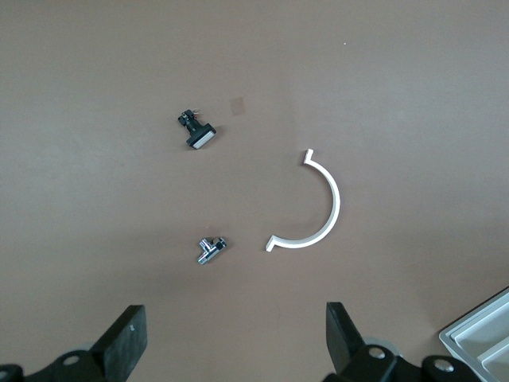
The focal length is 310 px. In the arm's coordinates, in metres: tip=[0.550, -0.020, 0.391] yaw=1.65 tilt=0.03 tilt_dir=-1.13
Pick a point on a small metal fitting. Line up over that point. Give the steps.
Small metal fitting: pixel (209, 249)
Going straight down, the gripper lands at: (258, 206)
Offset right in the image ~ -0.088 m
Offset up in the image ~ -0.073 m
Image right, in the arm's axes = (cos(yaw), sin(yaw)) = (cos(1.65), sin(1.65)) = (-0.079, 0.997)
Image up, in the arm's axes = (-sin(yaw), cos(yaw)) = (-0.997, -0.079)
Move = offset right * image right + offset up * image up = -0.088 * (-0.079, 0.997) + (-0.073) * (-0.997, -0.079) = (0.080, -0.082) m
New position = tip + move = (0.550, -0.020) + (0.080, -0.082) = (0.630, -0.102) m
Length of the move = sqrt(0.080**2 + (-0.082)**2) = 0.115 m
Lined up already (within 0.02 m)? 0.115 >= 0.02, so no
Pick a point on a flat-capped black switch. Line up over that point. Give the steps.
Flat-capped black switch: pixel (197, 130)
Going straight down, the gripper lands at: (258, 206)
Offset right in the image ~ -0.102 m
Offset up in the image ~ 0.136 m
Image right, in the arm's axes = (cos(yaw), sin(yaw)) = (cos(1.65), sin(1.65)) = (-0.079, 0.997)
Image up, in the arm's axes = (-sin(yaw), cos(yaw)) = (-0.997, -0.079)
Move = offset right * image right + offset up * image up = -0.102 * (-0.079, 0.997) + 0.136 * (-0.997, -0.079) = (-0.128, -0.112) m
New position = tip + move = (0.550, -0.020) + (-0.128, -0.112) = (0.422, -0.132) m
Length of the move = sqrt((-0.128)**2 + (-0.112)**2) = 0.170 m
Lined up already (within 0.02 m)? 0.170 >= 0.02, so no
